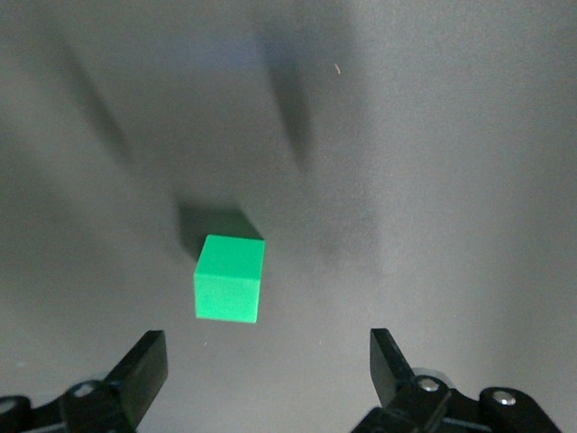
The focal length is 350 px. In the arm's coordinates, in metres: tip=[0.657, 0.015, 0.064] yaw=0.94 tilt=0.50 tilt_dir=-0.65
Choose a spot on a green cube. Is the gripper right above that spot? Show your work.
Green cube: at (229, 268)
Spot straight below the gripper: (275, 260)
Error right in the image ≈ -0.024 m
Error up in the image ≈ 0.016 m (as if seen from straight overhead; perspective puts the point's pixel below the landing spot)
Image right, in the arm's axes = (cos(yaw), sin(yaw)) = (cos(0.94), sin(0.94)) = (0.590, 0.808)
Image up, in the arm's axes = (-sin(yaw), cos(yaw)) = (-0.808, 0.590)
Move = error right * image right + error up * image up = -0.024 * (0.590, 0.808) + 0.016 * (-0.808, 0.590) = (-0.027, -0.010) m
Goal = tip + move = (0.657, 0.015) + (-0.027, -0.010) = (0.630, 0.005) m
Distance to move = sqrt((-0.027)^2 + (-0.010)^2) = 0.029 m
Lined up (within 0.02 m)? 0.029 >= 0.02, so no
